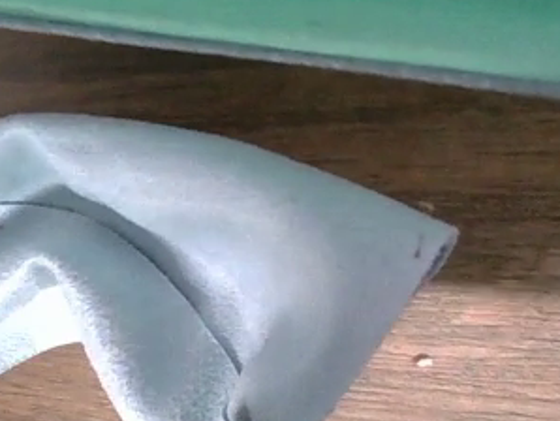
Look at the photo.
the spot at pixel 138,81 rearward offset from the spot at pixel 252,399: 3.1 cm.
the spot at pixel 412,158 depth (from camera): 10.9 cm.
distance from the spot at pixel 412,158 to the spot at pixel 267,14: 3.1 cm.
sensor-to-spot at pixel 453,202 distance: 11.0 cm.
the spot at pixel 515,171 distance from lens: 10.5 cm.
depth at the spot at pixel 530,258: 10.9 cm.
